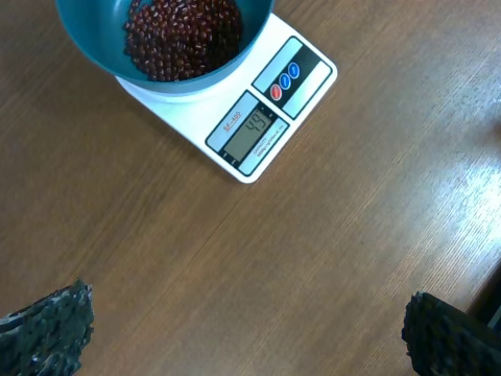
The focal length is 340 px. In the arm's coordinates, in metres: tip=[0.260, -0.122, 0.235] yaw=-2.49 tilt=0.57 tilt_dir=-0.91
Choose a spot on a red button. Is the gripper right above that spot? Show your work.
Red button: at (276, 90)
Where the gripper would land: (253, 251)
Offset right in the picture ~ 0.020 m
Offset up in the picture ~ 0.158 m
Picture right, in the arm's axes = (cos(yaw), sin(yaw)) = (cos(-2.49), sin(-2.49)) = (-0.795, -0.606)
Picture up, in the arm's axes = (-sin(yaw), cos(yaw)) = (0.606, -0.795)
Move = offset right * picture right + offset up * picture up = 0.020 * (-0.795, -0.606) + 0.158 * (0.606, -0.795) = (0.080, -0.138) m
Goal = tip + move = (0.260, -0.122) + (0.080, -0.138) = (0.340, -0.260) m
Length of the move = sqrt(0.080**2 + (-0.138)**2) = 0.160 m
Lined up (within 0.02 m)? 0.160 >= 0.02, so no
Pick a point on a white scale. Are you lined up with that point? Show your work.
White scale: at (238, 119)
Where the gripper would land: (253, 251)
Offset right in the picture ~ -0.016 m
Offset up in the picture ~ 0.128 m
Picture right, in the arm's axes = (cos(yaw), sin(yaw)) = (cos(-2.49), sin(-2.49)) = (-0.795, -0.606)
Picture up, in the arm's axes = (-sin(yaw), cos(yaw)) = (0.606, -0.795)
Move = offset right * picture right + offset up * picture up = -0.016 * (-0.795, -0.606) + 0.128 * (0.606, -0.795) = (0.090, -0.092) m
Goal = tip + move = (0.260, -0.122) + (0.090, -0.092) = (0.350, -0.214) m
Length of the move = sqrt(0.090**2 + (-0.092)**2) = 0.129 m
Lined up (within 0.02 m)? 0.129 >= 0.02, so no
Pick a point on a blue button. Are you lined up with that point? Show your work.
Blue button: at (293, 68)
Where the gripper would land: (253, 251)
Offset right in the picture ~ 0.038 m
Offset up in the picture ~ 0.181 m
Picture right, in the arm's axes = (cos(yaw), sin(yaw)) = (cos(-2.49), sin(-2.49)) = (-0.795, -0.606)
Picture up, in the arm's axes = (-sin(yaw), cos(yaw)) = (0.606, -0.795)
Move = offset right * picture right + offset up * picture up = 0.038 * (-0.795, -0.606) + 0.181 * (0.606, -0.795) = (0.079, -0.167) m
Goal = tip + move = (0.260, -0.122) + (0.079, -0.167) = (0.339, -0.289) m
Length of the move = sqrt(0.079**2 + (-0.167)**2) = 0.185 m
Lined up (within 0.02 m)? 0.185 >= 0.02, so no
